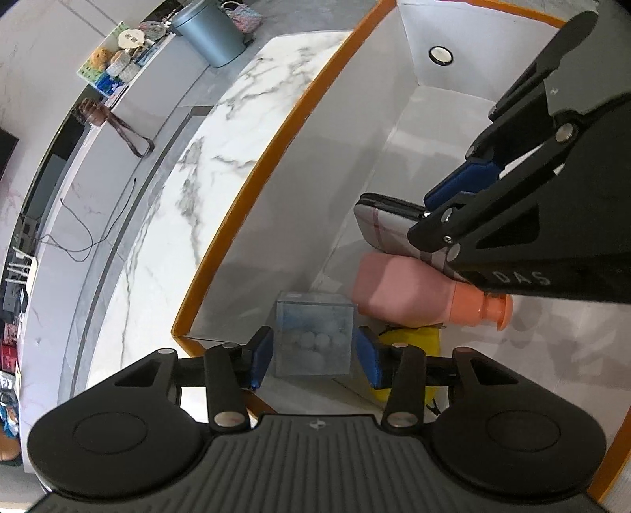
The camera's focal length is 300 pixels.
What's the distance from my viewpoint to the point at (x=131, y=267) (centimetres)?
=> 35.9 centimetres
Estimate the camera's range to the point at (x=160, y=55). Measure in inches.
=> 41.8 inches
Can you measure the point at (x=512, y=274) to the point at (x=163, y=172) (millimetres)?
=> 1358 millimetres
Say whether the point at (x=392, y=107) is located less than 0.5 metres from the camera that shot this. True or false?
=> true
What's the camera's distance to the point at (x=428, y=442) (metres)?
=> 0.052 metres
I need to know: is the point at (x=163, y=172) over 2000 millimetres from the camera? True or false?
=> false
